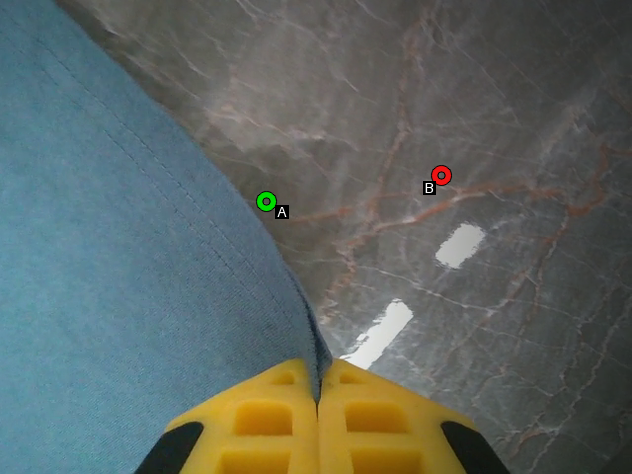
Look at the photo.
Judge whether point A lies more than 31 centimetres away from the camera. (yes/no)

no

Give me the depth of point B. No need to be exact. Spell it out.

thirteen centimetres

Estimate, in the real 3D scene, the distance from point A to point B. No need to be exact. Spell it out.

six centimetres

